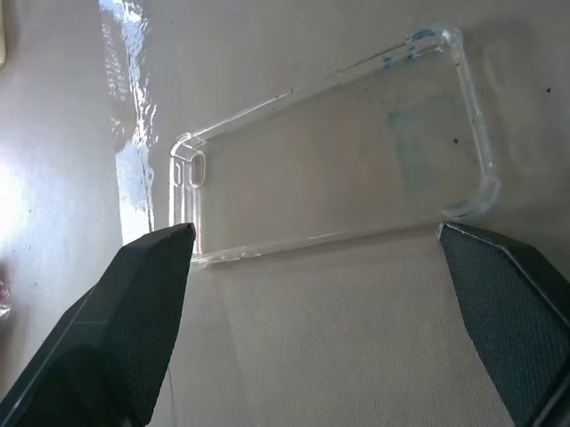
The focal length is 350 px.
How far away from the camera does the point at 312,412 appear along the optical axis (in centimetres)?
11.4

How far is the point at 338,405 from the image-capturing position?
109 mm

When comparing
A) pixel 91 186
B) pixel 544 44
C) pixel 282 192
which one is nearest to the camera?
pixel 544 44

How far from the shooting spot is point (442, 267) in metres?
0.10

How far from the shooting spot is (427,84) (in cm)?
10.3

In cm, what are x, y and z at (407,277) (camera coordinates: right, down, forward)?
(3.6, 1.8, 10.3)

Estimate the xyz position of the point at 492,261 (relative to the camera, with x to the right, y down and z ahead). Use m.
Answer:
(0.044, 0.010, 0.074)

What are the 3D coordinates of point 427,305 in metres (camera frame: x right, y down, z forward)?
(0.040, 0.026, 0.099)

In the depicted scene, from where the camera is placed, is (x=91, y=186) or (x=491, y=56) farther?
(x=91, y=186)

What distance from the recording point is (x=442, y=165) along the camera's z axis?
0.324ft

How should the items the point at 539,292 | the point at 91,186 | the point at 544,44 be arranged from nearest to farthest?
the point at 539,292 < the point at 544,44 < the point at 91,186

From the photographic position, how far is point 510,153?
0.09 meters

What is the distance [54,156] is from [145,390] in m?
0.22

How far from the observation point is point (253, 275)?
134 millimetres

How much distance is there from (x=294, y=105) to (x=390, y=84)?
1.40 inches

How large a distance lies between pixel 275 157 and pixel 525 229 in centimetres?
8.2

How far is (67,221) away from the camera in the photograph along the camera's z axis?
21.0cm

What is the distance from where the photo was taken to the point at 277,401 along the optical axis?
122 mm

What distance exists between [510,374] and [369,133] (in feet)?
0.24

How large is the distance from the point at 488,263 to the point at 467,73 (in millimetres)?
56

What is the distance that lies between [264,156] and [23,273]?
20.1cm

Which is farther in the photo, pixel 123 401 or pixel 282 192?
pixel 282 192
